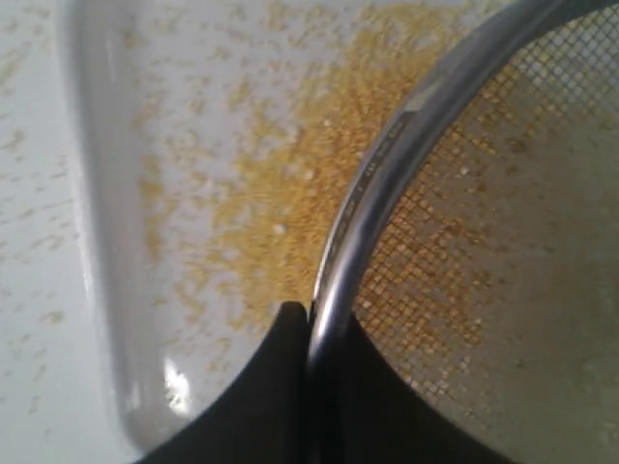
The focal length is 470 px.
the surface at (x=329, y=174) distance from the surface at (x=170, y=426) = 11.3 centimeters
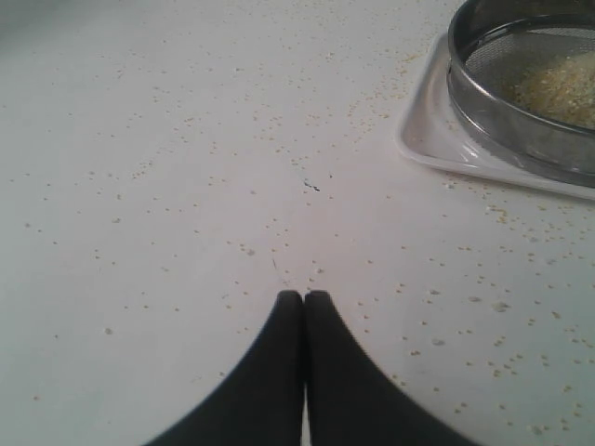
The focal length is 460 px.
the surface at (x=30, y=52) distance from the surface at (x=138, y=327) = 39.6 centimeters
